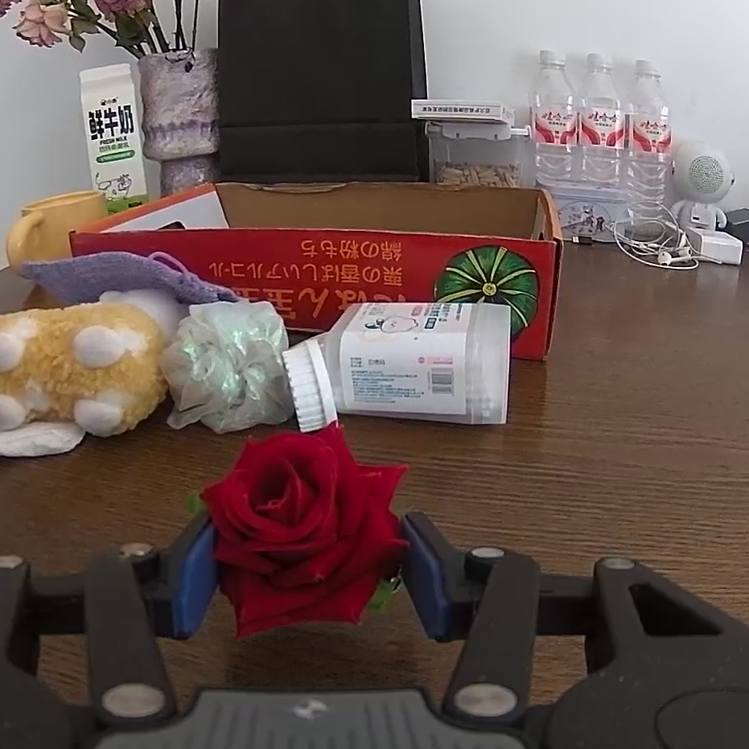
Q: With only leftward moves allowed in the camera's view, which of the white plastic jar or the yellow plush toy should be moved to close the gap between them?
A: the white plastic jar
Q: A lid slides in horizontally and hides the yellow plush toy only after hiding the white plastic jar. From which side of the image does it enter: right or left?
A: right
